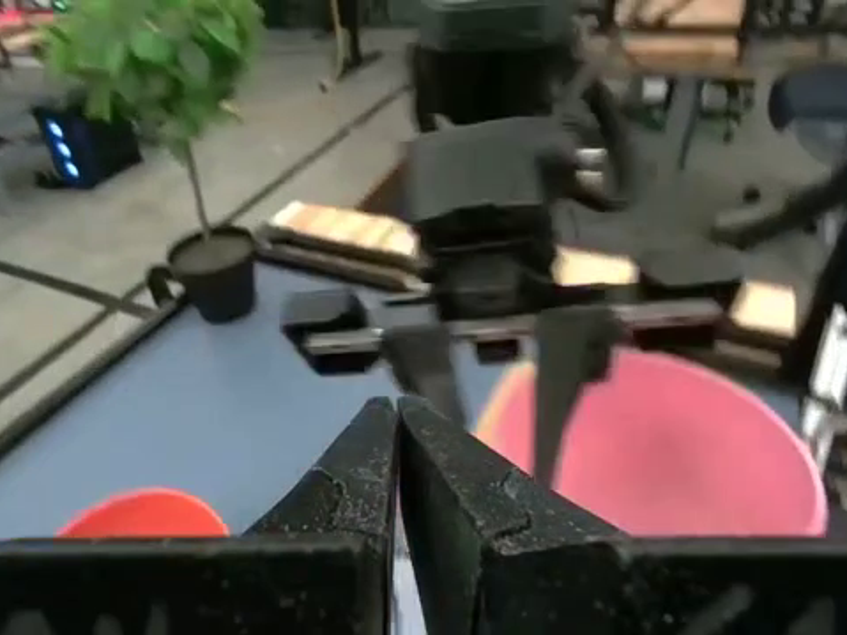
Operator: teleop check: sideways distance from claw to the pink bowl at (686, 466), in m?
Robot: 0.186 m to the right
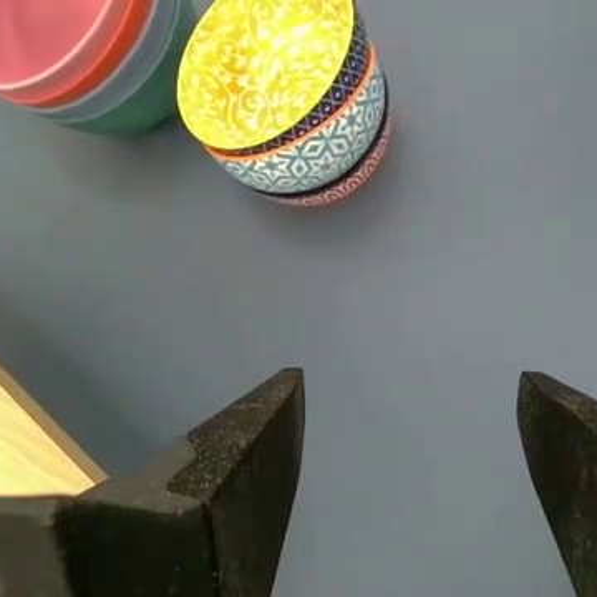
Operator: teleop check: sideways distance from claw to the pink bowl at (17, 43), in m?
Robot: 0.256 m to the left
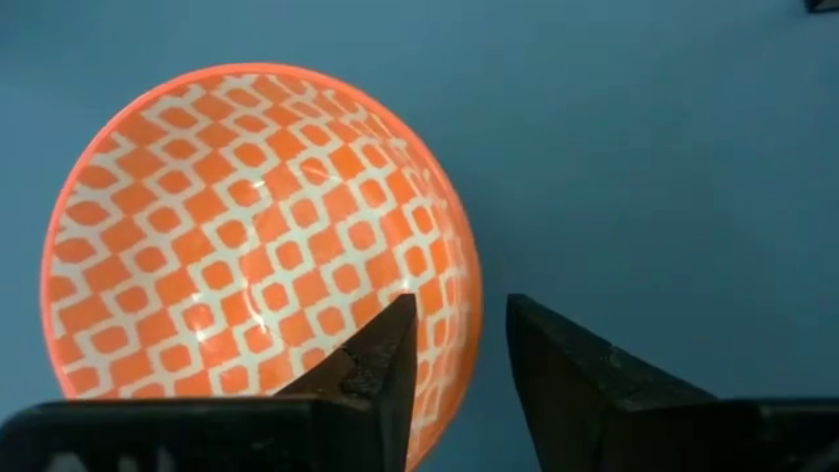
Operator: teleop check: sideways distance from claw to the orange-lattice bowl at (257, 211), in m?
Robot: 0.067 m to the left
